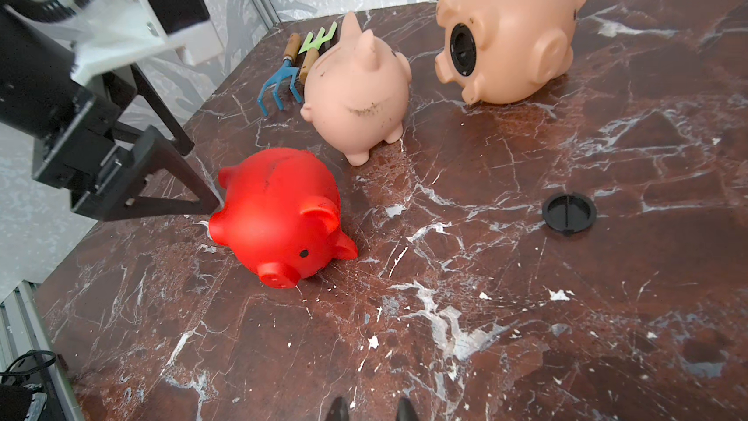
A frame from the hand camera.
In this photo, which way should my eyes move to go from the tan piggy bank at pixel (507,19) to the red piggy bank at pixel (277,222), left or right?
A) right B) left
B)
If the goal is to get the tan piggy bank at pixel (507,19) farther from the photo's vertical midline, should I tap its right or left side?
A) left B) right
A)
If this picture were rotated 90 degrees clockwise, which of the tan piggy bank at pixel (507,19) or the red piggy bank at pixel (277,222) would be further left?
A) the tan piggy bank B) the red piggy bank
B)
